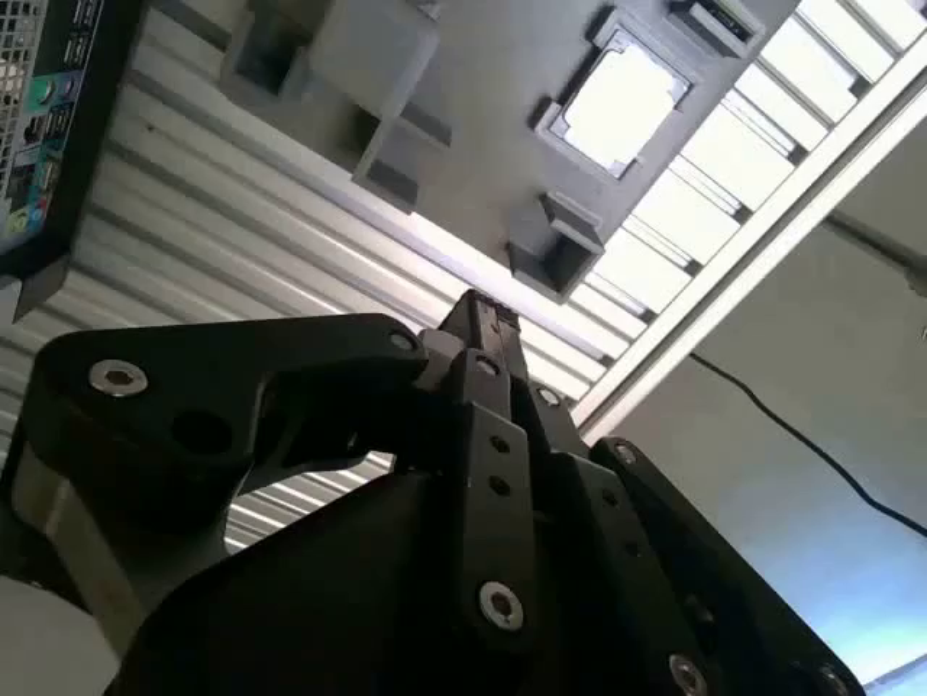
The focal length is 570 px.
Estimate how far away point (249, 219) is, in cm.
32.2
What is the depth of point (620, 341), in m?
0.370
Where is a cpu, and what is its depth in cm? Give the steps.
Location: (622, 102)
Edges: (586, 79), (653, 131)
Span in pixels = √((653 − 586)² + (131 − 79)²) = 85 px
Physical span ≈ 4.2 cm
Distance = focal length × physical span ÷ span in pixels = 570 × 4.2 ÷ 85 = 28.2 cm
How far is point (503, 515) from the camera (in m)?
0.077
